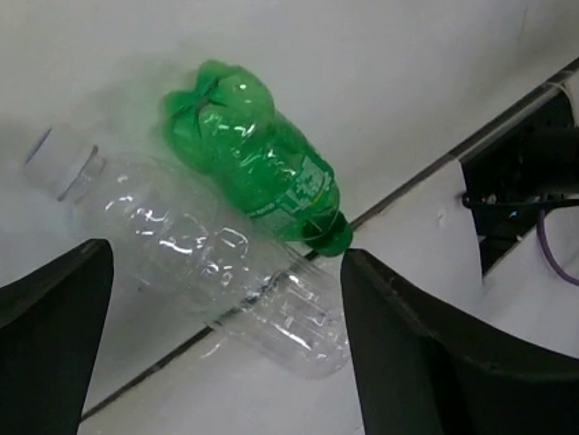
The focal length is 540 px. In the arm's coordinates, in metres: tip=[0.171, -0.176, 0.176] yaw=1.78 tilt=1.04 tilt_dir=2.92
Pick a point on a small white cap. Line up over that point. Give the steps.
Small white cap: pixel (61, 154)
Going straight down, the gripper lands at: (56, 227)
Offset right in the picture ≈ -0.009 m
Offset up in the picture ≈ 0.036 m
Picture right, in the arm's axes = (cos(yaw), sin(yaw)) = (cos(1.78), sin(1.78)) = (-0.208, 0.978)
Picture up, in the arm's axes = (-sin(yaw), cos(yaw)) = (-0.978, -0.208)
Move = offset right × picture right + offset up × picture up = -0.009 × (-0.208, 0.978) + 0.036 × (-0.978, -0.208) = (-0.033, -0.016) m
New position = tip + move = (0.171, -0.176) + (-0.033, -0.016) = (0.138, -0.192) m
Length of the move = √((-0.033)² + (-0.016)²) = 0.037 m
Lined up to begin with (within 0.02 m)? 0.037 ≥ 0.02, so no
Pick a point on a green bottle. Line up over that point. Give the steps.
Green bottle: pixel (225, 129)
Going straight down, the gripper lands at: (56, 227)
Offset right in the picture ≈ 0.069 m
Offset up in the picture ≈ 0.052 m
Picture right, in the arm's axes = (cos(yaw), sin(yaw)) = (cos(1.78), sin(1.78)) = (-0.208, 0.978)
Picture up, in the arm's axes = (-sin(yaw), cos(yaw)) = (-0.978, -0.208)
Move = offset right × picture right + offset up × picture up = 0.069 × (-0.208, 0.978) + 0.052 × (-0.978, -0.208) = (-0.065, 0.057) m
New position = tip + move = (0.171, -0.176) + (-0.065, 0.057) = (0.106, -0.119) m
Length of the move = √((-0.065)² + 0.057²) = 0.086 m
Lined up to begin with (within 0.02 m)? 0.086 ≥ 0.02, so no
